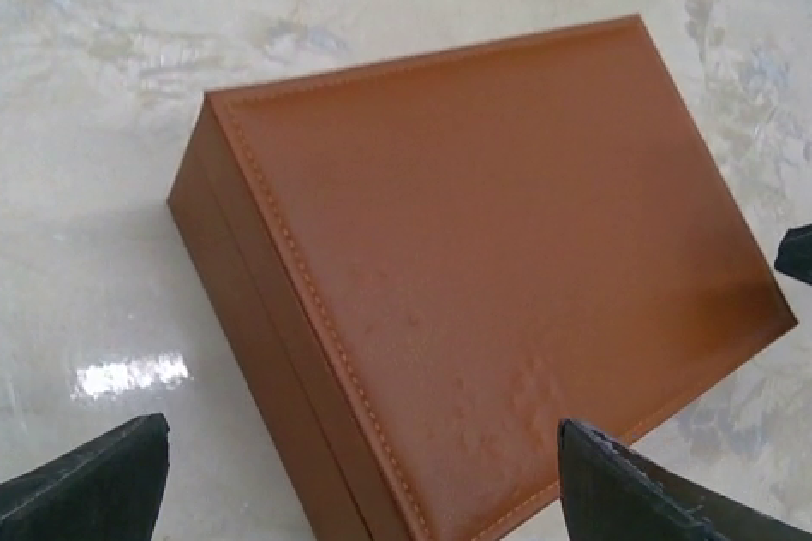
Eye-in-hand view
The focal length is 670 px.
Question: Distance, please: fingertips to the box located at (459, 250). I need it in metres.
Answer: Roughly 0.110 m

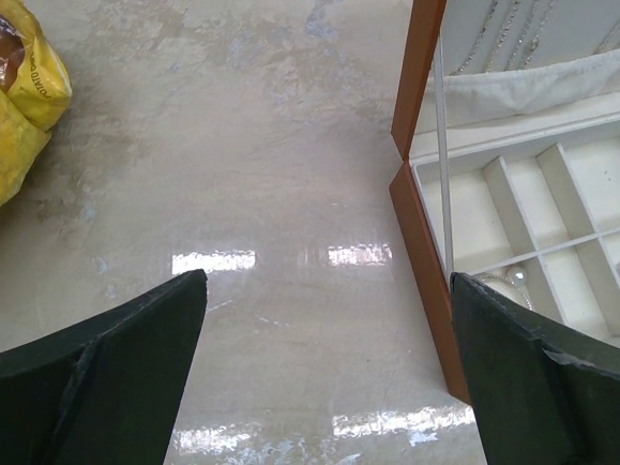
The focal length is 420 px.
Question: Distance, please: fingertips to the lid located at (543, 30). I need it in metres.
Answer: Roughly 0.206 m

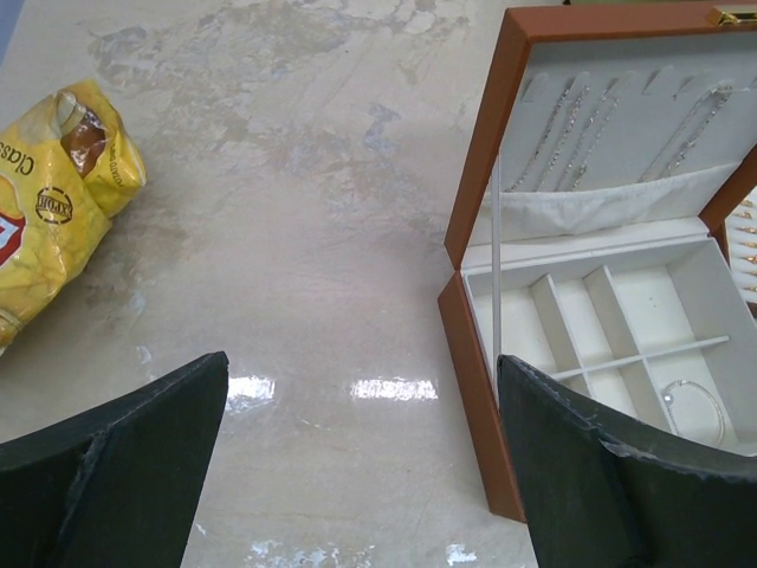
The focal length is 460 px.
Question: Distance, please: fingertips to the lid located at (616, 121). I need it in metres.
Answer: Roughly 0.234 m

